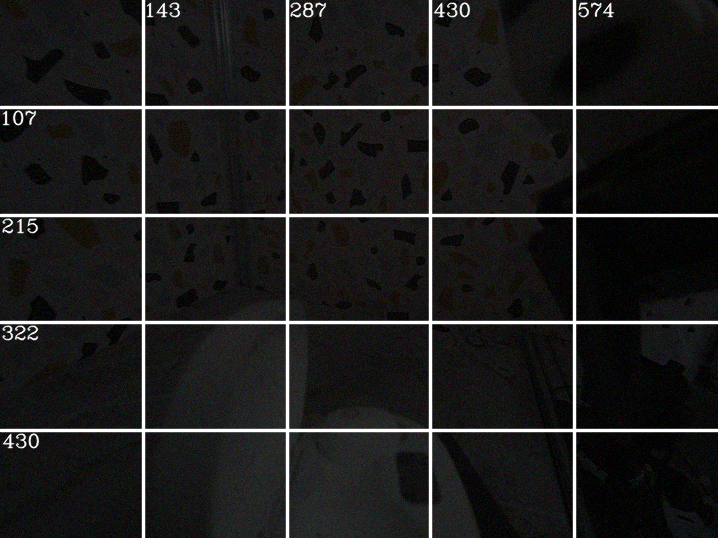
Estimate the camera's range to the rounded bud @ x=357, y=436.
7.4 cm.
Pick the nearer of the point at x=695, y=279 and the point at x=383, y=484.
The point at x=383, y=484.
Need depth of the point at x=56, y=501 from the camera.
29.6 cm.
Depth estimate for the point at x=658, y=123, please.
10.9 cm.
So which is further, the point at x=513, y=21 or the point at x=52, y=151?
The point at x=52, y=151.
